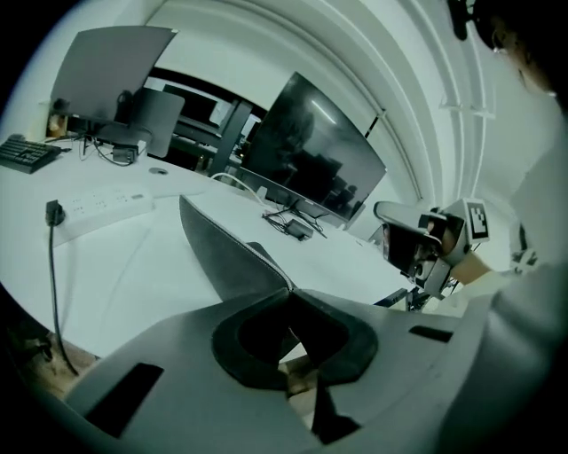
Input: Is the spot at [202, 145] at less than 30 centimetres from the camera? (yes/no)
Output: No.
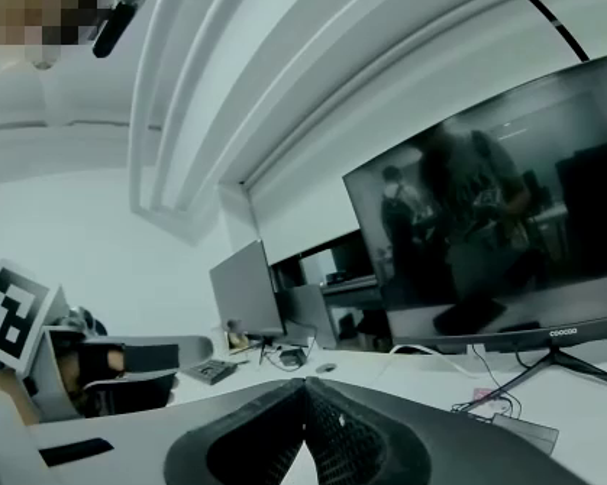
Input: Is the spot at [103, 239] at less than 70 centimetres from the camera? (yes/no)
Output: No.
